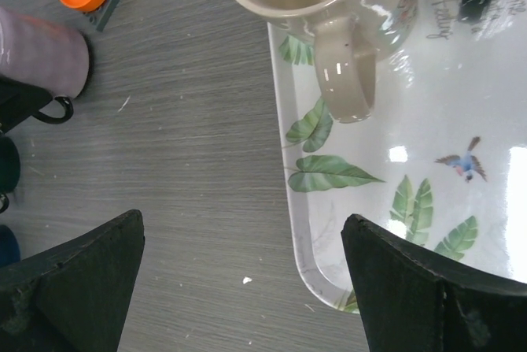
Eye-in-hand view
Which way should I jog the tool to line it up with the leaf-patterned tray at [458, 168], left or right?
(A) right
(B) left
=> A
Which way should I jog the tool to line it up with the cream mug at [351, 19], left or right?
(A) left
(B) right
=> B
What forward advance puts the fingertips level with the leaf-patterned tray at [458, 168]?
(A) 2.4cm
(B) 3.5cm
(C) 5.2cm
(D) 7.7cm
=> D
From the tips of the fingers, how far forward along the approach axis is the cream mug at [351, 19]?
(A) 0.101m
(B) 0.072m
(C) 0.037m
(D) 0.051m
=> B
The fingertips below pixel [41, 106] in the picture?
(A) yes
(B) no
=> A
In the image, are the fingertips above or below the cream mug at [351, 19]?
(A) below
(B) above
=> A
